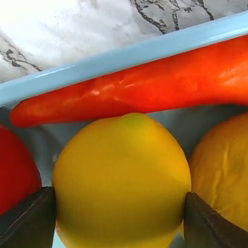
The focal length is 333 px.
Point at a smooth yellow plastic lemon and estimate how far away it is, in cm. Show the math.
Location: (121, 185)
Edge pixels: (56, 198), (190, 186)
Size in pixels = √((190 - 56)² + (198 - 186)²) = 135 px
Physical size ≈ 5.6 cm
Distance from the camera = focal length × physical size / size in pixels = 333 × 5.6 / 135 = 13.8 cm
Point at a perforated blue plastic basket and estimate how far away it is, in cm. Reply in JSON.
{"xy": [197, 37], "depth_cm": 8.9}
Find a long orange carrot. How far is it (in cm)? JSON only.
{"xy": [197, 79], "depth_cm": 14.1}
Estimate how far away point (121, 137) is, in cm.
13.0
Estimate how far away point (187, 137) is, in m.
0.19
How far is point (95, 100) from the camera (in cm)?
14.8
